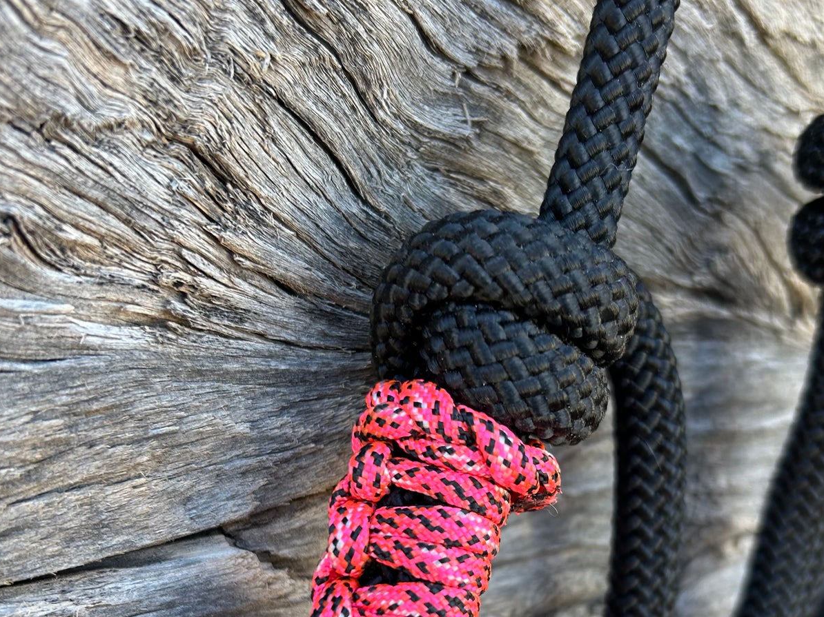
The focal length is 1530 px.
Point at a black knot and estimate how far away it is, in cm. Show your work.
Position in the image: (507, 318)
Endpoints: (382, 276), (619, 356)
Apparent size = √((619 − 382)² + (356 − 276)²) = 250 px
Physical size ≈ 2.1 cm
Distance = focal length × physical size ÷ apparent size = 1530 × 2.1 ÷ 250 = 12.9 cm
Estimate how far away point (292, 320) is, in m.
0.140
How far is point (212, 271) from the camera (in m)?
0.134
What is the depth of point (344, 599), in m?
0.127
